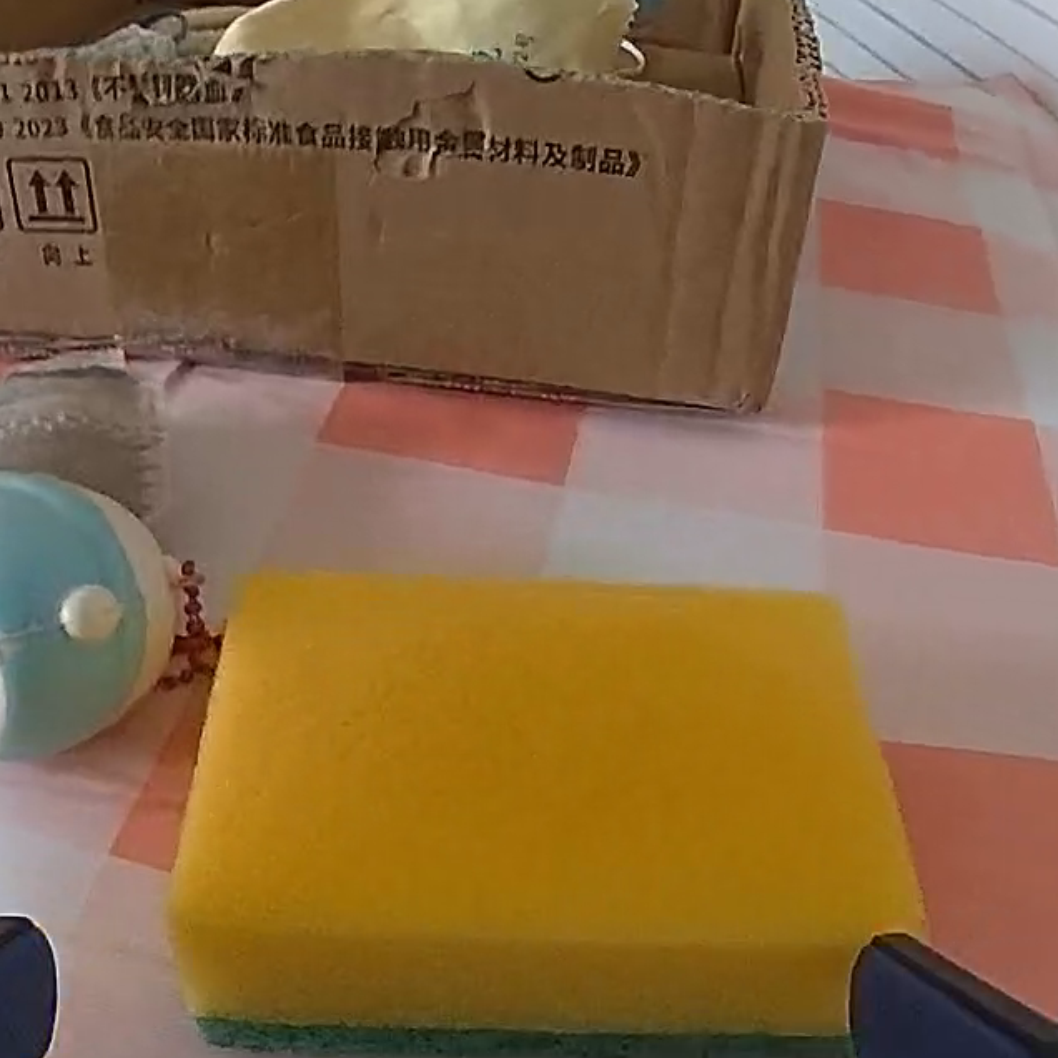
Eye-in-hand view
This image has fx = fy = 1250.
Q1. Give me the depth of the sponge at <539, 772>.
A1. 16.7 centimeters

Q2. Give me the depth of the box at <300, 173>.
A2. 24.5 centimeters

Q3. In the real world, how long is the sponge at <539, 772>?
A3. 9.8 centimeters

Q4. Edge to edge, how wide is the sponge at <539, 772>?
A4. 6.8 centimeters

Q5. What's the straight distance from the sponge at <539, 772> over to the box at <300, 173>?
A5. 14.7 centimeters

